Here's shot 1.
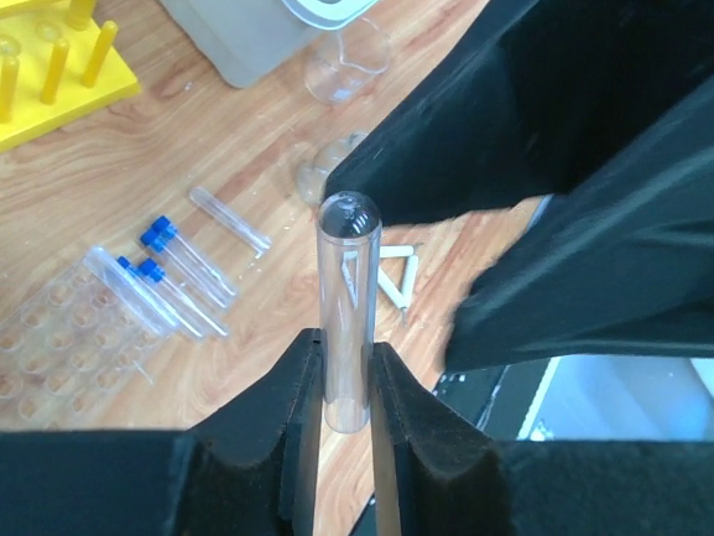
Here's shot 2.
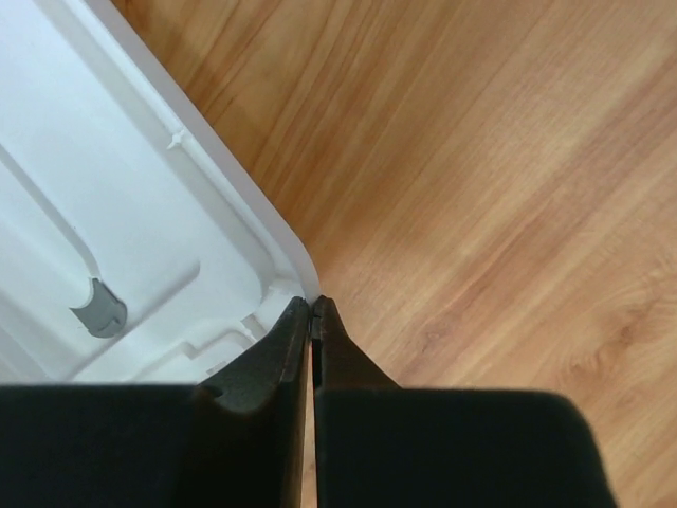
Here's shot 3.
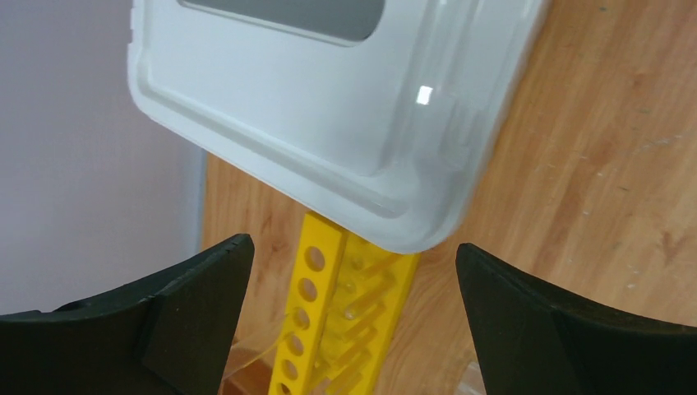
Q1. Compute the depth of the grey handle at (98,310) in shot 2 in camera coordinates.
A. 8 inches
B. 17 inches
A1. A

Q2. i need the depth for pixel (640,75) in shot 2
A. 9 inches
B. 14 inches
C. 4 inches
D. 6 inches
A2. D

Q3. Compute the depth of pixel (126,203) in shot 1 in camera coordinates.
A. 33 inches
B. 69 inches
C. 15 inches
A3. C

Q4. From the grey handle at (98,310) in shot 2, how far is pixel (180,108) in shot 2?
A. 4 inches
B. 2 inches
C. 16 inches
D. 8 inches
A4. A

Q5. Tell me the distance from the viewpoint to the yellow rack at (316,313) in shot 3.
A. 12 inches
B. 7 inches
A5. A

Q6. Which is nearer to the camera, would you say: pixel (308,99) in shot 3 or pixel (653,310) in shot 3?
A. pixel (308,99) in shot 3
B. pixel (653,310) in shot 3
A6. A

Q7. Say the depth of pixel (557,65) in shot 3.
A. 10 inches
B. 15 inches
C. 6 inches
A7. A

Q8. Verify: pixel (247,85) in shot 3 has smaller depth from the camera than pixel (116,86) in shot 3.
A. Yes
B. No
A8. A

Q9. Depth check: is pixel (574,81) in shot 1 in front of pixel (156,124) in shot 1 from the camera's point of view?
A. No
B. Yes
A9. B

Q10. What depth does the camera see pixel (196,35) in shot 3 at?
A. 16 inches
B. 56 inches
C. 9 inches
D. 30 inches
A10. C

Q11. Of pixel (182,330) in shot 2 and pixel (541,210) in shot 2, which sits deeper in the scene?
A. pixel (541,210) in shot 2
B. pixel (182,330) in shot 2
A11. B

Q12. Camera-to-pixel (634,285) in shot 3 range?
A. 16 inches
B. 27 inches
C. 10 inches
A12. C

